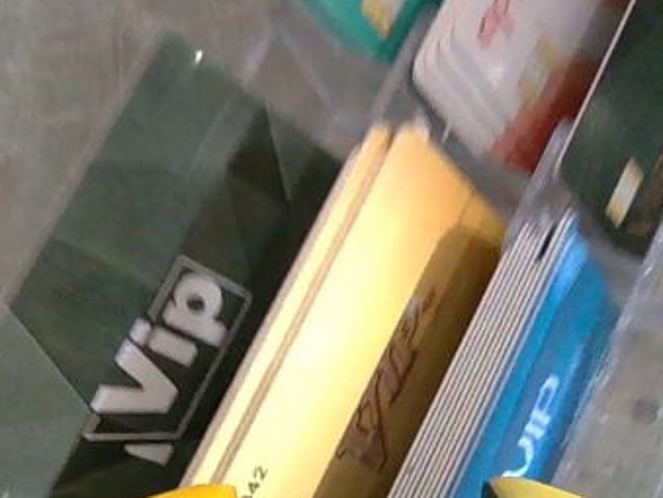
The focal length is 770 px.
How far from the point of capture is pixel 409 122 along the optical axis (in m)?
0.12

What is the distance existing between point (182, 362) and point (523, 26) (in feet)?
0.26

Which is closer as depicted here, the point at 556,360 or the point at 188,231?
the point at 188,231

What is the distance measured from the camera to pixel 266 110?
12.0 cm

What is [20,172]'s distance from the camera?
0.23m

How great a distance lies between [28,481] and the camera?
0.11 meters

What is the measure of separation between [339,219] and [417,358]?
0.03m

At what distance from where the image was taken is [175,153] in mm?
112

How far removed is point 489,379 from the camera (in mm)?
124

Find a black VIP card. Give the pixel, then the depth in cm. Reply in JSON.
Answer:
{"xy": [112, 354], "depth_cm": 11.2}

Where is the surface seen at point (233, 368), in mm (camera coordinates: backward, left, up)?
(-124, 16, -19)

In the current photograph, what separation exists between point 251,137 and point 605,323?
81mm

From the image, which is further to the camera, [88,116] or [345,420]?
[88,116]

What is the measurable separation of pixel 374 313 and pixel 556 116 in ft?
0.18

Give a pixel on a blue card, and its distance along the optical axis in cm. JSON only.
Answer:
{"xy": [523, 452], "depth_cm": 13.9}

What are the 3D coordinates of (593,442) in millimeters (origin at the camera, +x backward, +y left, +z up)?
(-189, -64, -48)

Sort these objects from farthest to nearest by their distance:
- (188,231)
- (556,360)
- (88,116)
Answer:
(88,116) > (556,360) > (188,231)

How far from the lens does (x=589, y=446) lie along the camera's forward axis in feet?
0.62

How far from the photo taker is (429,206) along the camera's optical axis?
12.5 centimetres

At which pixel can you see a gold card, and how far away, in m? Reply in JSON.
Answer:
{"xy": [366, 315], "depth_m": 0.121}
